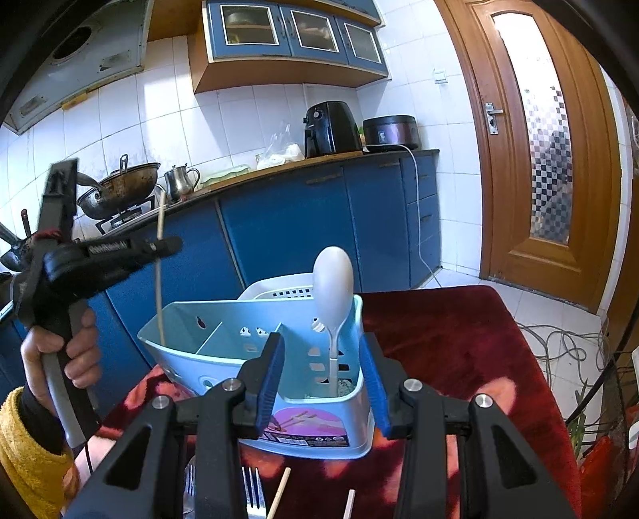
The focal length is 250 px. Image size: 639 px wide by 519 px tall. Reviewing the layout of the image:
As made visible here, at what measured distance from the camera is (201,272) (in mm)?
615

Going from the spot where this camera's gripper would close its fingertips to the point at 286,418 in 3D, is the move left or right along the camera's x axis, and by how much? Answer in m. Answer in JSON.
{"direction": "left", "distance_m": 0.025}

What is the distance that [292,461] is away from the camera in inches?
7.06

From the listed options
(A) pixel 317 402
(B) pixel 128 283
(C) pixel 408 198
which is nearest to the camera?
(A) pixel 317 402

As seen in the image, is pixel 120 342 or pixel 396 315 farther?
pixel 120 342

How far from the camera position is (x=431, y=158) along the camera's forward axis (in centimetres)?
119.0

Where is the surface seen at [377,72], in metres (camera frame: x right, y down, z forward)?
(0.341, -1.225, 1.059)

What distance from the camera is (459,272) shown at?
142.3 centimetres

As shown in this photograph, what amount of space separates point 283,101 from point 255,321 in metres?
1.353

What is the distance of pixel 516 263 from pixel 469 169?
60.7 centimetres

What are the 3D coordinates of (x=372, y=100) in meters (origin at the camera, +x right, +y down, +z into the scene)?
(0.350, -1.193, 1.318)

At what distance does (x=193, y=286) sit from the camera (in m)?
0.607

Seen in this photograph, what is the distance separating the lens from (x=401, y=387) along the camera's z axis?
76mm

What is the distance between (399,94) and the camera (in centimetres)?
115.3

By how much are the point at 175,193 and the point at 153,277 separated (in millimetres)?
480

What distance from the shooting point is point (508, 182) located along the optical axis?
0.936 metres

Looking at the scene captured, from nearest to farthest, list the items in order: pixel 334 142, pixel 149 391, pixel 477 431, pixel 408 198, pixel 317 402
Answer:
pixel 477 431
pixel 317 402
pixel 149 391
pixel 334 142
pixel 408 198

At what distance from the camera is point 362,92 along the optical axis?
132.7 centimetres

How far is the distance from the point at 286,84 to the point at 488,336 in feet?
4.855

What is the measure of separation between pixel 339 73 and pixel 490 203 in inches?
44.01

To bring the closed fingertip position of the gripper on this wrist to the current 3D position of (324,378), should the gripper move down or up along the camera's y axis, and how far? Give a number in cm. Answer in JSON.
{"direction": "down", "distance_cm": 5.6}

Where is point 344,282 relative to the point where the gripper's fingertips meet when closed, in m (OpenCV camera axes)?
(0.015, -0.033, 0.029)

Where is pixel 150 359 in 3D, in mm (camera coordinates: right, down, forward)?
(-492, 239, 556)

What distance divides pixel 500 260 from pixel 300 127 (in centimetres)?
132.8

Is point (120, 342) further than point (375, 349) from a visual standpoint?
Yes

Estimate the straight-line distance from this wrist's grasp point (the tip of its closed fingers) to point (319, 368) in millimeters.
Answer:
87

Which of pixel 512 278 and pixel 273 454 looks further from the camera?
pixel 512 278
